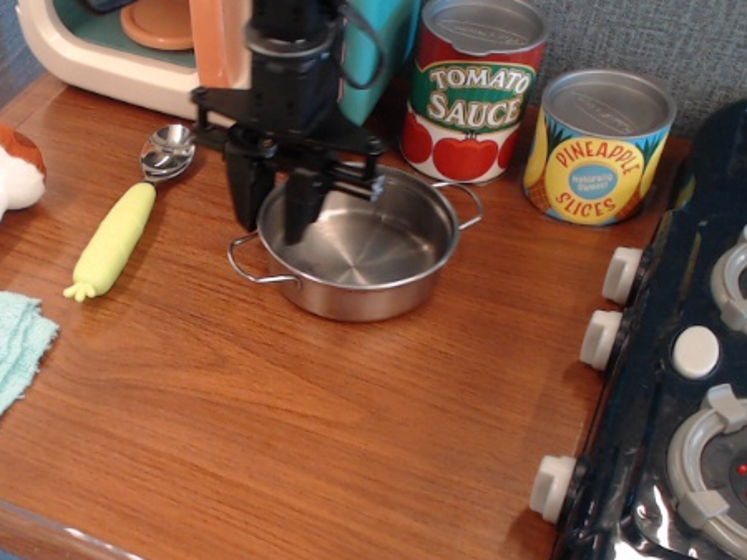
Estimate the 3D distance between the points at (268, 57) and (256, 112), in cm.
3.9
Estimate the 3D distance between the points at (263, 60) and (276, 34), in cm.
1.3
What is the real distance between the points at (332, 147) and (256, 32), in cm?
6.3
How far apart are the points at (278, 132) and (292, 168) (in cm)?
2.5
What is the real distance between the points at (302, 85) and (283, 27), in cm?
2.8
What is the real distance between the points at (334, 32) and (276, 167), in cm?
7.1
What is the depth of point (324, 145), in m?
0.471
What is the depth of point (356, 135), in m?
0.473
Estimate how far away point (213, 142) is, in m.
0.511
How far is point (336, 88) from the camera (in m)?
0.490
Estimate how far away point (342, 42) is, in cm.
47.5
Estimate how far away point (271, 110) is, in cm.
47.0
